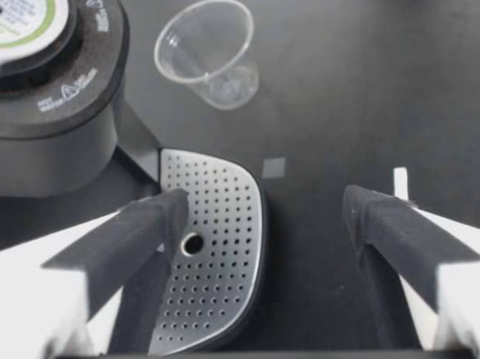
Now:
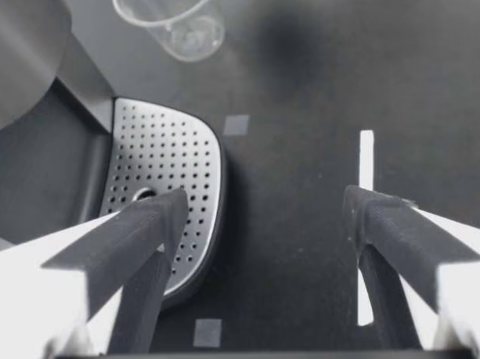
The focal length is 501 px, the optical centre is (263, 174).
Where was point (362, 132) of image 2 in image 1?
[395, 170]
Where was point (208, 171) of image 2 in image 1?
[250, 215]
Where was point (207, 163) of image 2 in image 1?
[249, 207]
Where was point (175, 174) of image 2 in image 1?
[219, 218]
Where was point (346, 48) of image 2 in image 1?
[375, 88]
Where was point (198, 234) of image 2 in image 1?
[244, 276]
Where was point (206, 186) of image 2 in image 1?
[249, 229]
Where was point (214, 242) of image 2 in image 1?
[258, 283]
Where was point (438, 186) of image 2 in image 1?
[473, 219]
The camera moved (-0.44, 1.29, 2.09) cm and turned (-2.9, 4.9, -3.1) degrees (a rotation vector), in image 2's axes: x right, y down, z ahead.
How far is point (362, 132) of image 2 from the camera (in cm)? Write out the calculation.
Match in image 1: (395, 170)
Lens distortion: small
Corrected for the turn = (395, 170) rotated by (2.9, -4.9, 3.1) degrees = (351, 151)
Parallax in y = 151 - 132 = 19 px
Pixels from centre = 151 - 174 = -23 px
Depth = (focal length · move down - pixels from centre · move ahead) / parallax = (501 · 1.29 - (-23) · 2.09) / 19 = (646.29 - (-48.07)) / 19 = 694.36 / 19 = 36.5 cm
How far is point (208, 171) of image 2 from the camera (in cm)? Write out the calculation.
Match in image 1: (250, 215)
Lens distortion: small
Corrected for the turn = (250, 215) rotated by (2.9, -4.9, 3.1) degrees = (206, 188)
Parallax in y = 188 - 171 = 17 px
Pixels from centre = 188 - 174 = 14 px
Depth = (focal length · move down - pixels from centre · move ahead) / parallax = (501 · 1.29 - 14 · 2.09) / 17 = (646.29 - 29.26) / 17 = 617.03 / 17 = 36.3 cm
